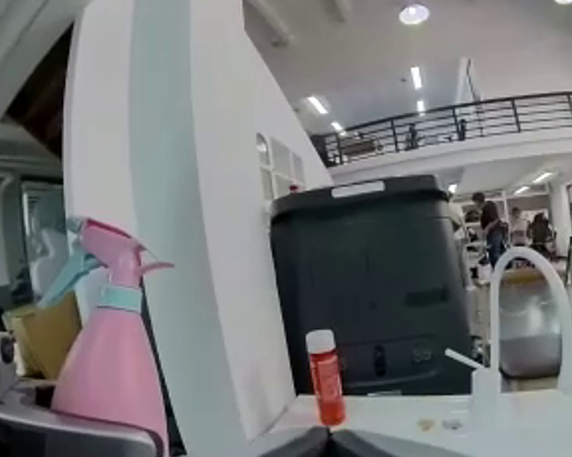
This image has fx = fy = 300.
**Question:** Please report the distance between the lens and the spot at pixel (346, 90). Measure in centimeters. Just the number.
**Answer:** 598.7

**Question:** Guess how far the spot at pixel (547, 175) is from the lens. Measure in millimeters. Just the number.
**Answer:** 4967

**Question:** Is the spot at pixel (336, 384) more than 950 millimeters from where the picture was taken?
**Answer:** Nope

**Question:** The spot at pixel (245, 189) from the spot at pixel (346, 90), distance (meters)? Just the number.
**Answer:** 6.087

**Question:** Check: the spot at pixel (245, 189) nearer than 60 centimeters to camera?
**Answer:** Nope

